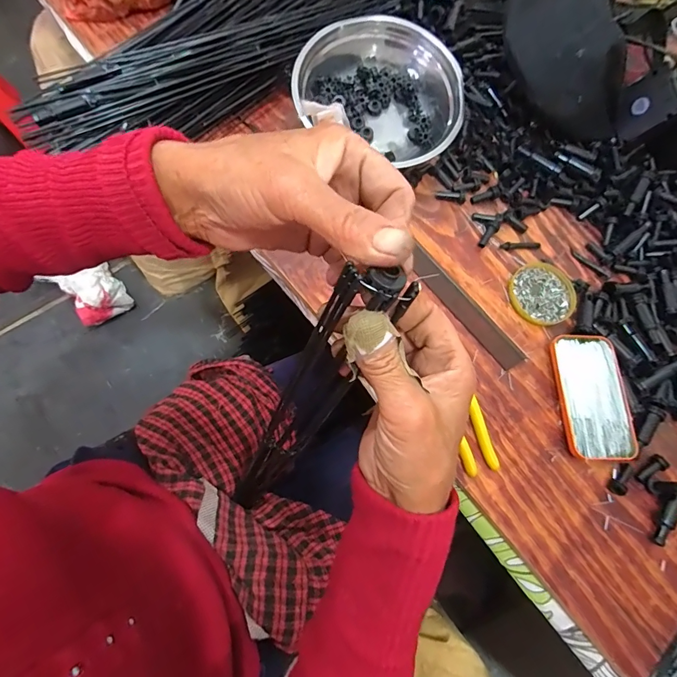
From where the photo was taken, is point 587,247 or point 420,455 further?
point 587,247

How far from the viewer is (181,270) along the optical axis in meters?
1.19

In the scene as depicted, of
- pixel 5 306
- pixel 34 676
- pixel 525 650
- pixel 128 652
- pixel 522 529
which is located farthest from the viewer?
pixel 5 306

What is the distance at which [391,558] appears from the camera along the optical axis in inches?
8.88

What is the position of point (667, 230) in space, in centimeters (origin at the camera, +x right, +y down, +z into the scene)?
(46.6, -15.3, 56.1)

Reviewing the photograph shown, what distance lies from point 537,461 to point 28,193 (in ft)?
1.67

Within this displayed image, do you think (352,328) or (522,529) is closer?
(352,328)

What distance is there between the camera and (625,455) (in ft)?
1.46

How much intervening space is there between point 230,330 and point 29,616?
1.06 m

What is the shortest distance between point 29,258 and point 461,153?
0.53m

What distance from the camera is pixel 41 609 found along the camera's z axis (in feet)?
0.67

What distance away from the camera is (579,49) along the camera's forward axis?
1.697 feet

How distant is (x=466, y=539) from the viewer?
1.11 m

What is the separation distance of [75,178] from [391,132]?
459 millimetres

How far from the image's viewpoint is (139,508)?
1.407 ft

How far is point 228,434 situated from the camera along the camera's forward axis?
1.863ft

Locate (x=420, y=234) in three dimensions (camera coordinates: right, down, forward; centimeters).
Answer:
(10.8, -13.8, 52.6)

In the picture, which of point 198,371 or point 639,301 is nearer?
point 639,301

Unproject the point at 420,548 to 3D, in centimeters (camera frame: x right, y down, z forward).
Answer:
(4.5, 11.5, 21.7)

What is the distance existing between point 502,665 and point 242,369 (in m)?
0.85

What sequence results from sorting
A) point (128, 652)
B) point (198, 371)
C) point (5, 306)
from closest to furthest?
point (128, 652) → point (198, 371) → point (5, 306)

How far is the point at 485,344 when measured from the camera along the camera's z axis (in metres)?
0.49

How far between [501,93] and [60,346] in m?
1.25
